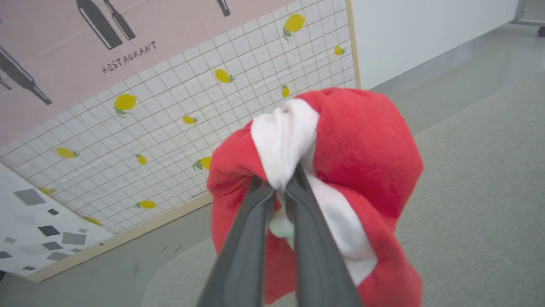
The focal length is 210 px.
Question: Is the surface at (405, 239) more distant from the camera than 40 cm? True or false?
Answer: False.

